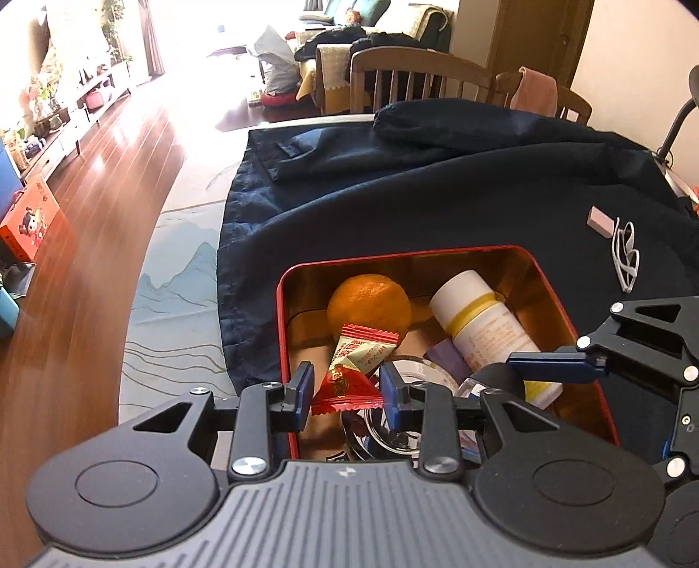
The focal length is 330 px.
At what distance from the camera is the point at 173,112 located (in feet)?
7.62

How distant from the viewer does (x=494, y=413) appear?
0.08 meters

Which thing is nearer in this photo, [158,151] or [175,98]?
[158,151]

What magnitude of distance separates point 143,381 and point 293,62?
7.616ft

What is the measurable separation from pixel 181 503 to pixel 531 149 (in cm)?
45.1

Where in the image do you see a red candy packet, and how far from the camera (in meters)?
(354, 370), 0.147 meters

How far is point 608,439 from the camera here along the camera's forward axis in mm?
136

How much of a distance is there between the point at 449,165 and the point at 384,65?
2.348 feet

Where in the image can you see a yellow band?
(472, 313)

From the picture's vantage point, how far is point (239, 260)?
0.27 metres

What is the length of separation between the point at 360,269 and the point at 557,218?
298 mm

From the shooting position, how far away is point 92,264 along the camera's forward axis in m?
1.27

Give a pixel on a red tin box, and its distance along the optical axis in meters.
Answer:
[480, 253], 0.218 meters

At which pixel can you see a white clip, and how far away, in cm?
(624, 258), 30.4 cm

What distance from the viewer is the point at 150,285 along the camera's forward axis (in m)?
0.26

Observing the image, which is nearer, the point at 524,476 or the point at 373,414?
the point at 524,476

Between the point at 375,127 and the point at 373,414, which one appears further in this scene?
the point at 375,127

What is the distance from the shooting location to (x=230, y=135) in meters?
0.42

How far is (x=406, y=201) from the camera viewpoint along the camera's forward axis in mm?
299

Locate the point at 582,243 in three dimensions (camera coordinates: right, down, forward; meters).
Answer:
(0.290, -0.059, 0.321)

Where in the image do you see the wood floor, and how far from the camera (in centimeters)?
(64,262), 126.4 centimeters

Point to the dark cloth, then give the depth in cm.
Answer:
[437, 183], 30.5 cm

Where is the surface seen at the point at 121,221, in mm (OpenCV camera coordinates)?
(-1214, -379, 1451)
